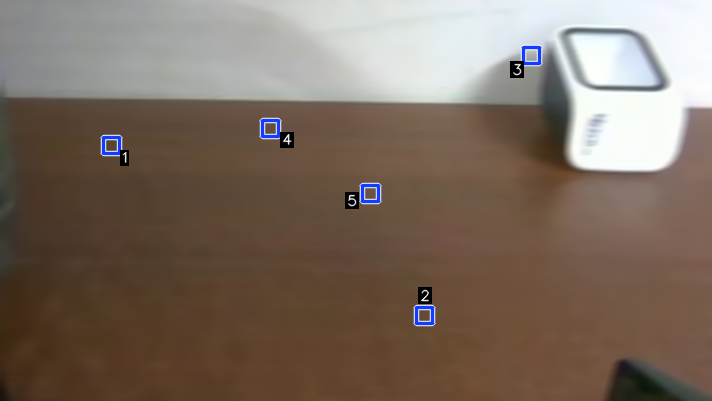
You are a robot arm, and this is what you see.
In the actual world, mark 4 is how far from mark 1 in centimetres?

14.6 centimetres

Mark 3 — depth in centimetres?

62.3 centimetres

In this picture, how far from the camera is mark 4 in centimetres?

57.5 centimetres

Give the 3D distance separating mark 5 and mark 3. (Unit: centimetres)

26.0 centimetres

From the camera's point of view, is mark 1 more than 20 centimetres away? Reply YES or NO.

YES

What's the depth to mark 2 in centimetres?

36.6 centimetres

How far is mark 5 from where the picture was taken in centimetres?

48.1 centimetres

